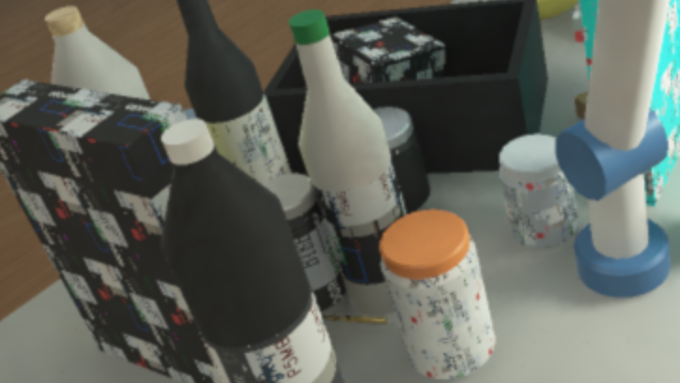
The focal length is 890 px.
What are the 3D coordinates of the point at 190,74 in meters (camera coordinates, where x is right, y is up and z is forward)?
(-0.152, 0.121, 0.924)

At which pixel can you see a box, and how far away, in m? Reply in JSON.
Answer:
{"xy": [387, 53], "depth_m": 1.030}

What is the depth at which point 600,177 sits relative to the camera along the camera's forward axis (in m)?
0.721

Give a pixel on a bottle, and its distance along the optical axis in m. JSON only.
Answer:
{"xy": [254, 310], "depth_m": 0.633}

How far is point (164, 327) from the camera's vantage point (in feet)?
2.663

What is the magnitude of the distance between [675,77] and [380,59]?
0.328 metres

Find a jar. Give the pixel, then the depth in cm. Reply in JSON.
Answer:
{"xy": [536, 192], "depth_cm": 83.4}

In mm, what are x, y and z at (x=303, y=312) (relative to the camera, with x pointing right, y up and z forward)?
(-26, -88, 663)

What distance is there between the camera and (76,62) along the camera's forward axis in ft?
2.777

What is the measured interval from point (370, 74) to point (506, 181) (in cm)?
24.5

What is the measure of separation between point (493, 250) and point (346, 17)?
40.9 centimetres

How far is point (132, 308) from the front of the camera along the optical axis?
2.709 ft

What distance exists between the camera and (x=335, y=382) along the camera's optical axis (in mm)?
715

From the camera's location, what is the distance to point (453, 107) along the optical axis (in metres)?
0.967

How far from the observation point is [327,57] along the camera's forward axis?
2.411 feet

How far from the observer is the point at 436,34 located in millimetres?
1128
